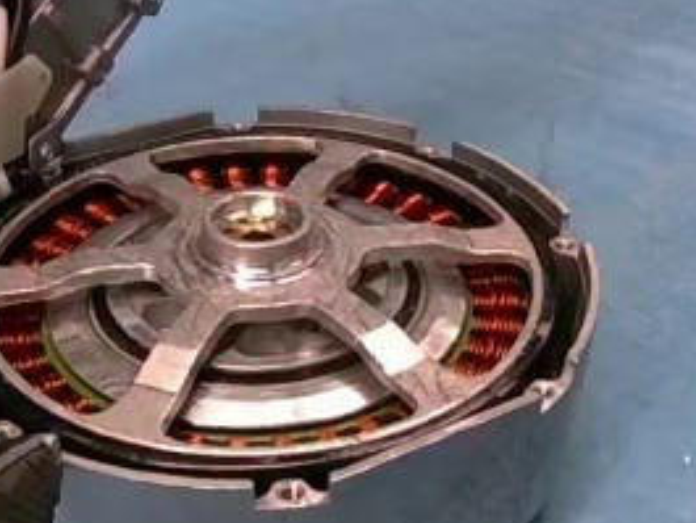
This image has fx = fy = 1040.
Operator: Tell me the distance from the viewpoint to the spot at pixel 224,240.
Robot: ~138 millimetres
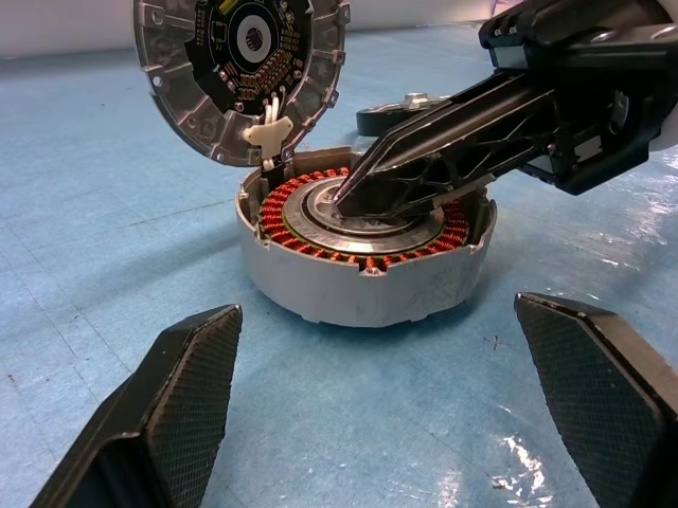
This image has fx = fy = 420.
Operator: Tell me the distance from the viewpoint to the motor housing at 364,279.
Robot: ~112 millimetres
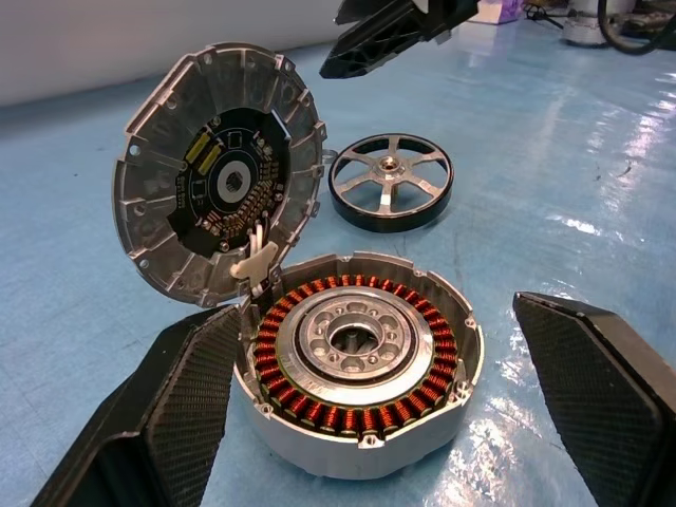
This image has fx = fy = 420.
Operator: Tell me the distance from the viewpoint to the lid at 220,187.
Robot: ~136 millimetres
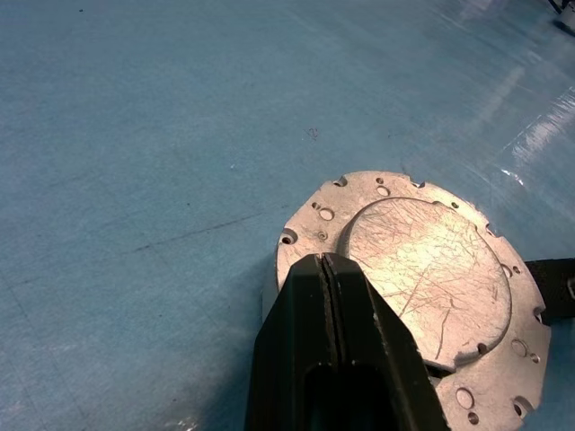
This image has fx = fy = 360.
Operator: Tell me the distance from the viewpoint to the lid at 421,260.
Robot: ~113 millimetres
